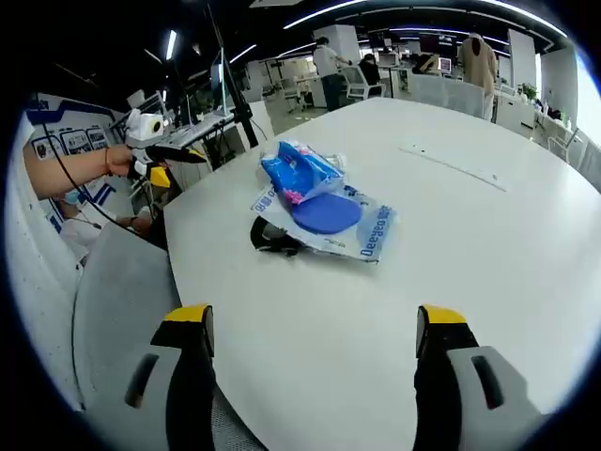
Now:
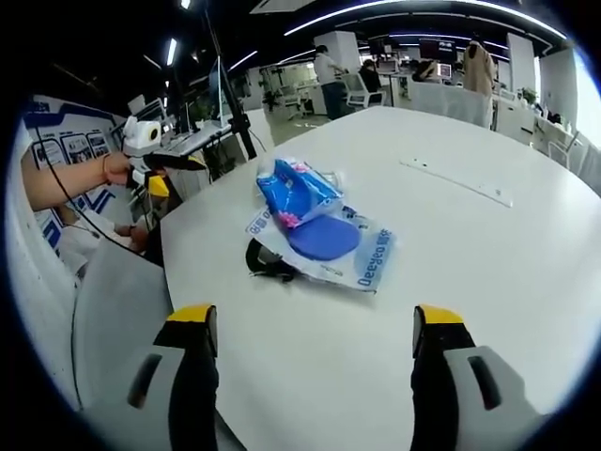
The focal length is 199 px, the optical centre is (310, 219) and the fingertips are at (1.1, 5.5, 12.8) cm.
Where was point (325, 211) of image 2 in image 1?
[328, 189]
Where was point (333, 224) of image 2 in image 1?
[336, 201]
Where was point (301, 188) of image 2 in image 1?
[305, 168]
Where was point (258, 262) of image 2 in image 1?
[263, 238]
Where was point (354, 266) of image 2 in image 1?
[356, 238]
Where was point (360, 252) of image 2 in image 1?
[361, 226]
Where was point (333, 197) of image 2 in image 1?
[335, 177]
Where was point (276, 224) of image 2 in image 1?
[281, 201]
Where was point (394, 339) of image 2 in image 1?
[397, 309]
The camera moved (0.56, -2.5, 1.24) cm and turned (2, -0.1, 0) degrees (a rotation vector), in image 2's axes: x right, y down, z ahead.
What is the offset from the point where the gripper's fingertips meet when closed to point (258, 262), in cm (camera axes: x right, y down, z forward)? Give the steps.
Match in image 1: (263, 238)
Lens distortion: too large to triangulate
Estimated depth ~ 29.8 cm
Right of the camera ~ -8.1 cm
Down from the camera ~ 6.7 cm
From the fingertips = (right, down, depth) - fingertips = (-8.1, 6.7, 29.8) - (1.1, 5.5, 12.8) = (-9.2, 1.2, 17.0) cm
Is that point where the fingertips would close? no
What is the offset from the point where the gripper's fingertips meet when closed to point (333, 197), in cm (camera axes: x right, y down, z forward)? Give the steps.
Match in image 1: (335, 177)
Lens distortion: too large to triangulate
Estimated depth ~ 30.0 cm
Right of the camera = (x - centre x) * depth / focal length = (333 - 310) * 30.0 / 199 = 3.5 cm
Down from the camera = (y - centre y) * depth / focal length = (197 - 219) * 30.0 / 199 = -3.3 cm
From the fingertips = (right, down, depth) - fingertips = (3.5, -3.3, 30.0) - (1.1, 5.5, 12.8) = (2.4, -8.8, 17.2) cm
Is that point where the fingertips would close? no
